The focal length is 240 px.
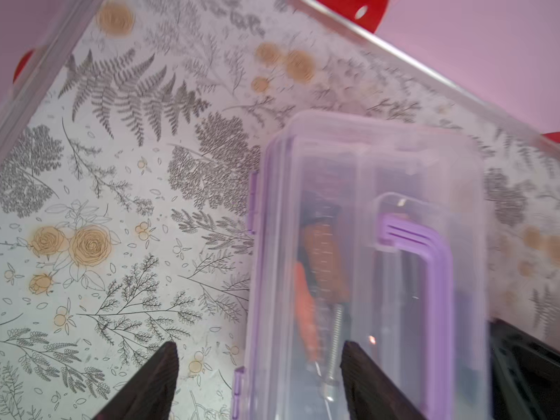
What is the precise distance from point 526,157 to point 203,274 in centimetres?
45.2

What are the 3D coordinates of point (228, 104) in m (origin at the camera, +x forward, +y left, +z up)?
(0.276, 0.062, 0.115)

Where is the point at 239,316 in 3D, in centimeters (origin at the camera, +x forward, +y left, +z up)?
(24.5, 4.4, -10.7)

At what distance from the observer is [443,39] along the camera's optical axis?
0.327 metres

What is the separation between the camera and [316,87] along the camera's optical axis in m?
0.303

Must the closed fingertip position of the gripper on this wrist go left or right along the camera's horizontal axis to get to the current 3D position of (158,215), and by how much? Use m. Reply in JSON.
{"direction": "left", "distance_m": 0.123}

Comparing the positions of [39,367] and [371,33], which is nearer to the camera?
[39,367]

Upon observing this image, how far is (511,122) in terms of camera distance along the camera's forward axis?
0.367 meters

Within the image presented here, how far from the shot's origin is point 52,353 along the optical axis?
0.204 meters

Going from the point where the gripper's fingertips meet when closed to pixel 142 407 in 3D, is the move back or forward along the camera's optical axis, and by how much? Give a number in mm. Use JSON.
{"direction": "back", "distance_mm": 30}

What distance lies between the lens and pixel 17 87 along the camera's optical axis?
26.4 centimetres

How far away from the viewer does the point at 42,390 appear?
0.199 m

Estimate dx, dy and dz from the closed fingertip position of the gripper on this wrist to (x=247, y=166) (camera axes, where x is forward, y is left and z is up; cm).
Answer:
(17.9, 3.0, 10.1)

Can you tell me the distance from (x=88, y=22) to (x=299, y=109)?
256 millimetres

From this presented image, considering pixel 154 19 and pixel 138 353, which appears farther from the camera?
pixel 154 19

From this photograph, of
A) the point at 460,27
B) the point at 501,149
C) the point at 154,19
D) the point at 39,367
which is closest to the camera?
the point at 39,367

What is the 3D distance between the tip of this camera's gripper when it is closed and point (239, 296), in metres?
0.164

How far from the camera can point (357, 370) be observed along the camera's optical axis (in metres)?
0.079

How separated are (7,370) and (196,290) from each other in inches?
7.37

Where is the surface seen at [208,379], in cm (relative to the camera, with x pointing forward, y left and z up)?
(23.0, 7.4, -16.4)

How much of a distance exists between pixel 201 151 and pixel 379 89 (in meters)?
0.240

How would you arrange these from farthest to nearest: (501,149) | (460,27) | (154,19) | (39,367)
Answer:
(501,149), (460,27), (154,19), (39,367)

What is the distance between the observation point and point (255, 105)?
0.929 feet

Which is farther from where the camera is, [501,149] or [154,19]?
[501,149]

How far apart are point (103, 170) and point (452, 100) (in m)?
0.445

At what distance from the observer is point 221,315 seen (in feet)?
0.793

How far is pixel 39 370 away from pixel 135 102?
272mm
